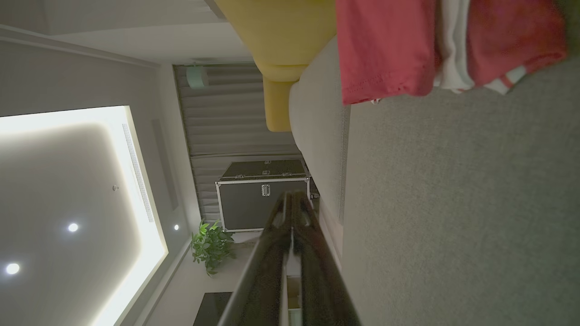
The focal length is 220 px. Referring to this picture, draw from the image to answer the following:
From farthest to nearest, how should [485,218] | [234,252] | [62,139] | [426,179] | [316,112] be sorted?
[234,252] > [62,139] > [316,112] > [426,179] > [485,218]

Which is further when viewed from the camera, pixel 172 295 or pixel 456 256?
pixel 172 295

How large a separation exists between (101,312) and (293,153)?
3.134 m

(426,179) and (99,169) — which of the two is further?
(99,169)

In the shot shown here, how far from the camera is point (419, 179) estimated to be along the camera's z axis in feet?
0.578

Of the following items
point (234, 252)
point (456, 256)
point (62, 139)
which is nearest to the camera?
point (456, 256)

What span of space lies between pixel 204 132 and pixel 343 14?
3845mm

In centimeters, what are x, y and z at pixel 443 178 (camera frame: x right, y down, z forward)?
(10.5, -0.2, 15.2)

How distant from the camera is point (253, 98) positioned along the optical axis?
3.494m

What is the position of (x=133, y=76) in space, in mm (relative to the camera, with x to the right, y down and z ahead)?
(-2032, -1358, 2826)

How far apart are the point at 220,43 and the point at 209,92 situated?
4.758ft

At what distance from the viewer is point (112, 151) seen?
2.577 m

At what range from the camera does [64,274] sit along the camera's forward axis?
1.720 meters

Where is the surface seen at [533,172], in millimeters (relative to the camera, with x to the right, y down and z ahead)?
(112, -4, 98)

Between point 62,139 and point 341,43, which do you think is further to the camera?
point 62,139

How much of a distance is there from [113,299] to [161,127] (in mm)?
2413

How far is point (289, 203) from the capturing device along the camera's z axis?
0.093 m

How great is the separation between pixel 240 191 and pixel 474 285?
108.79 inches

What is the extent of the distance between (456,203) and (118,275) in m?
3.294

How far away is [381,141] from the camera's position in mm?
239

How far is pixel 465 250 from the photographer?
0.445 ft

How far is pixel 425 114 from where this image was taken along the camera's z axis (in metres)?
0.168

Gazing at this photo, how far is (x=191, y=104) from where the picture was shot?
11.543ft
